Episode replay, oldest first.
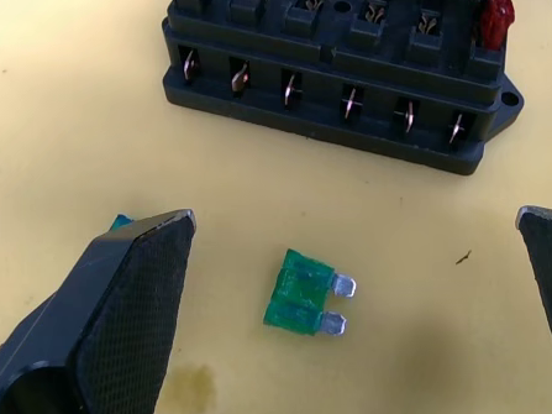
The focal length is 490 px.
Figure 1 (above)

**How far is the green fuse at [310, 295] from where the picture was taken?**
The camera is 11.4cm from the green fuse at [310, 295].

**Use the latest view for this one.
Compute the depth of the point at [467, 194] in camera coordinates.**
Approximately 13.0cm.

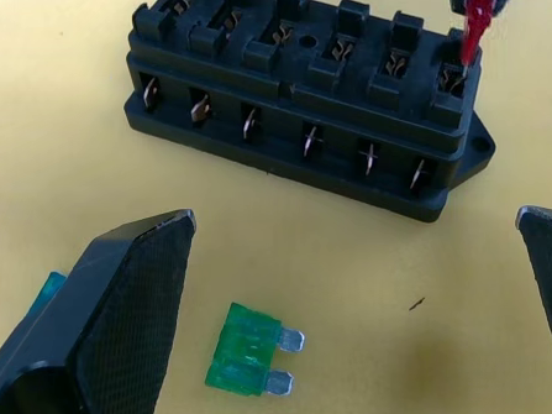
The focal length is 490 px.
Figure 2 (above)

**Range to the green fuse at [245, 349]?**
Approximately 10.9cm.

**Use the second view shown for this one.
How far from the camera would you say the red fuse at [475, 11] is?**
Maybe 9.8cm.

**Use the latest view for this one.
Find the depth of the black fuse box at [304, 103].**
Close to 12.5cm.

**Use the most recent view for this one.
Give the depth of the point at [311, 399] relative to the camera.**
About 10.9cm from the camera.

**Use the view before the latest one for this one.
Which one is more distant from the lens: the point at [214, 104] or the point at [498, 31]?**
It's the point at [214, 104].

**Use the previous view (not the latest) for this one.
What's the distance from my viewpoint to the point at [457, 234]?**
Somewhere near 12.4cm.

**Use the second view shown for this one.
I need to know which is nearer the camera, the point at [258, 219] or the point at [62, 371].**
Looks like the point at [62, 371].

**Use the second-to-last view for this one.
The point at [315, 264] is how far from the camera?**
Looks like 11.7cm.

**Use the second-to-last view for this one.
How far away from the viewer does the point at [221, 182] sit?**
Estimated at 13.6cm.

